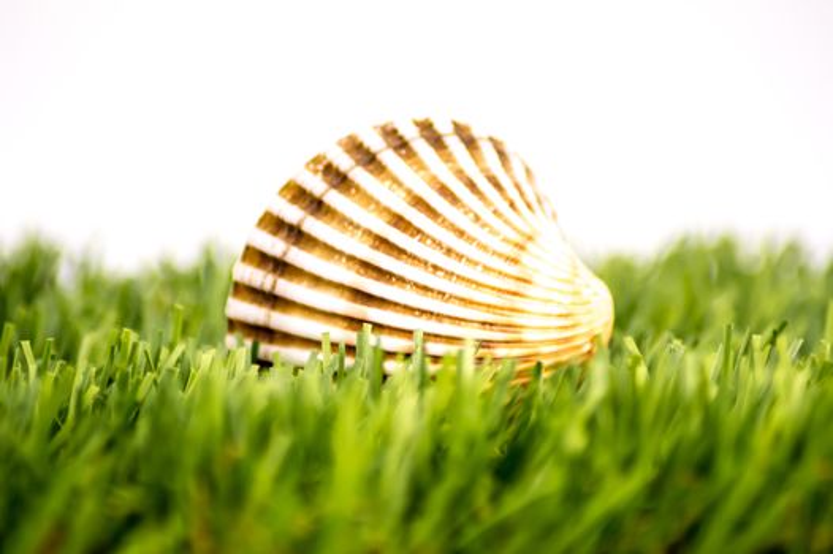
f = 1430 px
1. How far away from the viewer does the seashell sit? Answer in cm. Number only.
19.1
